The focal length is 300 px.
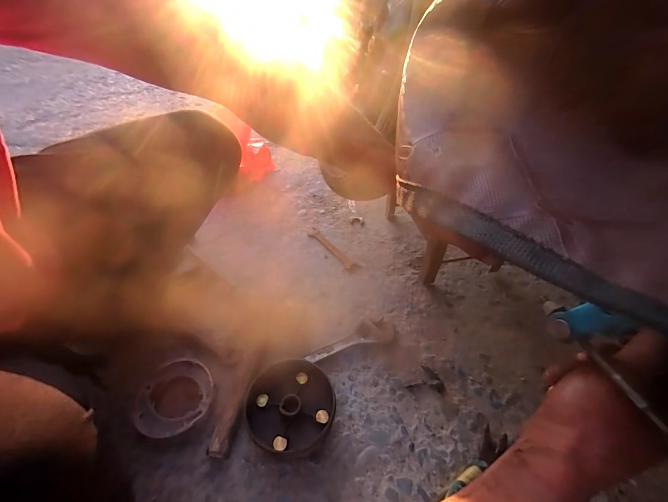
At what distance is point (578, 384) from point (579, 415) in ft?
0.069

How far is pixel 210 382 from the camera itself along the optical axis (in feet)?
1.691

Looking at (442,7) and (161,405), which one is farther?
(161,405)

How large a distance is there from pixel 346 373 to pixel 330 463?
14.1 centimetres

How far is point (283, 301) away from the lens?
657 mm

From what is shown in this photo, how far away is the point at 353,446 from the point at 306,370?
13.3cm

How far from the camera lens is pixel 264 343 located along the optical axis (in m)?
0.567

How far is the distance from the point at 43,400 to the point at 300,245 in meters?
0.543

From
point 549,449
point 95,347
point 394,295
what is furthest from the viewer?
point 394,295

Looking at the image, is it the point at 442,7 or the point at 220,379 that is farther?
the point at 220,379

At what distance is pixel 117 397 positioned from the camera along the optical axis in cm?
47.7

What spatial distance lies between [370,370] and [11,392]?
1.790ft

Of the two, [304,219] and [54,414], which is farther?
[304,219]

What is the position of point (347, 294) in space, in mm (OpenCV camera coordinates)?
(32, 100, 680)

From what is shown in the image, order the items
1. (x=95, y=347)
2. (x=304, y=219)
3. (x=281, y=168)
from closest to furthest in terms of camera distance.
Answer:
1. (x=95, y=347)
2. (x=304, y=219)
3. (x=281, y=168)

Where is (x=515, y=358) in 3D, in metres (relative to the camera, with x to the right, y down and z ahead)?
(0.350, 0.207, 0.575)

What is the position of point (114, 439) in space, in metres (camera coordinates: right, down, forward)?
(-0.326, 0.279, 0.443)

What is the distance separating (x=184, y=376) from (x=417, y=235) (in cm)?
63.7

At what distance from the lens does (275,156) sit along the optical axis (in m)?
1.134

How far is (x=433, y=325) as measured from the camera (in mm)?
630

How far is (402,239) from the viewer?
0.821 meters

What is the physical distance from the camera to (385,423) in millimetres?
492

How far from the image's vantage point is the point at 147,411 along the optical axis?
1.549ft
